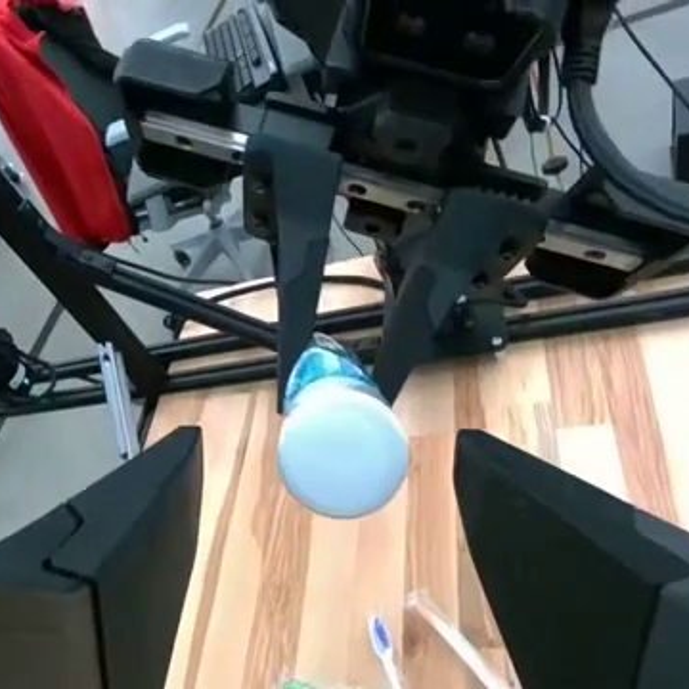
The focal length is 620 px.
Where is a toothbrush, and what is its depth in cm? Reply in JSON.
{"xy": [377, 630], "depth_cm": 49.3}
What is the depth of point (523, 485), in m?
0.081
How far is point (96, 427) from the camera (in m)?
2.128
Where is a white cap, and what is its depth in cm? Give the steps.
Location: (343, 448)
Opposite edges: (287, 416), (397, 489)
Size in pixels = √((397 − 287)² + (489 − 416)²) = 132 px
True size ≈ 2.2 cm
Distance = focal length × true size ÷ size in pixels = 620 × 2.2 ÷ 132 = 10.3 cm
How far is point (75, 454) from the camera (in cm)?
207.7
